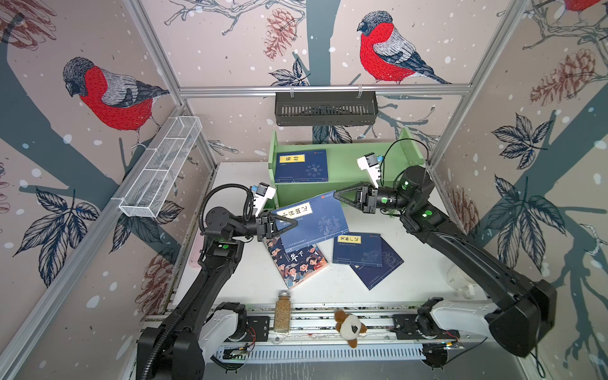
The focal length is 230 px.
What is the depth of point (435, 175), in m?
1.24
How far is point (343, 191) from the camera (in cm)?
59.5
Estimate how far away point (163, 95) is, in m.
0.89
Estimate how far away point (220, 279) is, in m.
0.53
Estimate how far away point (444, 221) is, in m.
0.53
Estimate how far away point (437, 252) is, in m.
0.53
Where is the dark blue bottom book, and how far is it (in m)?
(371, 275), 0.845 m
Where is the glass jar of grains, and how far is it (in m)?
(283, 309), 0.740 m
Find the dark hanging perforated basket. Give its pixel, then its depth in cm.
(304, 108), 107.7 cm
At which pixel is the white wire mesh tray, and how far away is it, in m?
(160, 177), 0.763 m
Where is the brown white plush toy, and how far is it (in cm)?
(346, 324), 73.2 cm
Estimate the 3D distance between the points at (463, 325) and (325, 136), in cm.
88.3
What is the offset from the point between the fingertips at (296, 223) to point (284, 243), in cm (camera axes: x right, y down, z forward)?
-3.3, 5.4, -0.4
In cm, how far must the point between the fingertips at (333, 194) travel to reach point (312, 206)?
6.5
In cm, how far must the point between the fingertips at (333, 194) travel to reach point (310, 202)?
6.6
